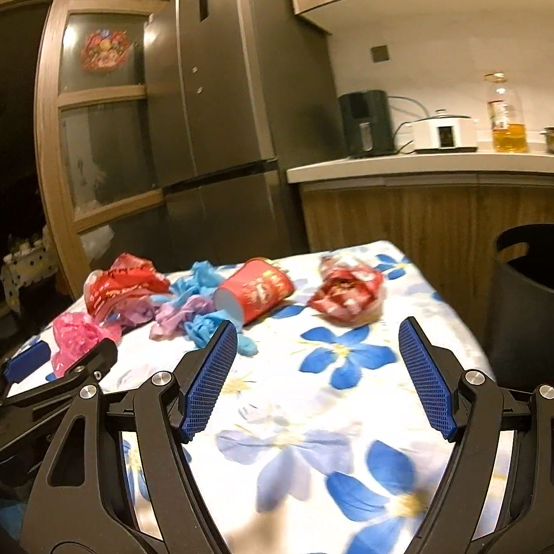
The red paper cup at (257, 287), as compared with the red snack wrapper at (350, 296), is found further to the left in the image.
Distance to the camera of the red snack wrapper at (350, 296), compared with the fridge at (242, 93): closer.
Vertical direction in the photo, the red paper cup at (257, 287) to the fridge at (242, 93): up.
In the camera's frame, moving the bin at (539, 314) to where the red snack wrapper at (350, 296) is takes 150 mm left, 4 mm up and 135 mm forward.
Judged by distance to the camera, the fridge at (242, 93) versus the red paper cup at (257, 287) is farther.
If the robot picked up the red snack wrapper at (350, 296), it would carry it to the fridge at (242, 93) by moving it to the left in the frame.
